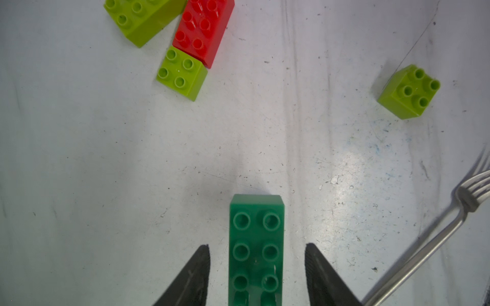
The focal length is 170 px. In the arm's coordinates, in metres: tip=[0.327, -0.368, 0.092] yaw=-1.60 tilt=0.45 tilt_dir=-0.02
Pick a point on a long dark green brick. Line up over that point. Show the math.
Long dark green brick: pixel (255, 238)
Where the gripper would land: (253, 250)
Offset right in the image ≈ 0.001 m
Offset up in the image ≈ 0.008 m
Image right, in the arm's axes = (cos(yaw), sin(yaw)) = (cos(-1.60), sin(-1.60)) = (-0.029, -1.000)
Image up, in the arm's axes = (-sin(yaw), cos(yaw)) = (1.000, -0.029)
Move = offset right * image right + offset up * image up = 0.001 * (-0.029, -1.000) + 0.008 * (1.000, -0.029) = (0.008, -0.001) m
Goal = tip + move = (0.327, -0.368) + (0.008, -0.001) = (0.335, -0.369) m
Distance to move = sqrt(0.008^2 + (-0.001)^2) = 0.008 m
Lined up to begin with (within 0.02 m)? 0.008 < 0.02, so yes
